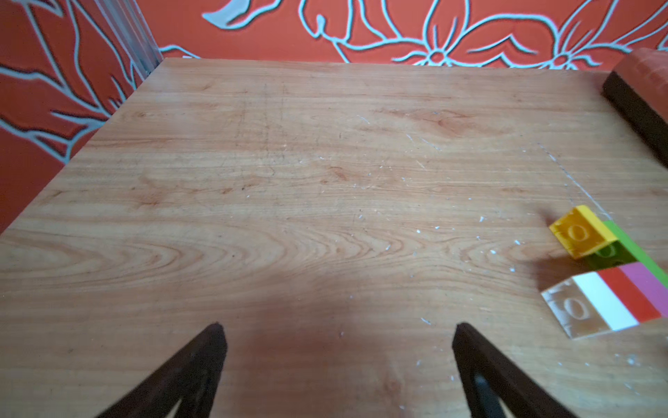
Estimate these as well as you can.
the lego at x=581, y=231 depth along approach from the fingertips (inches)	3.9
the lego at x=581, y=231 sideways correction (inches)	right 7.9
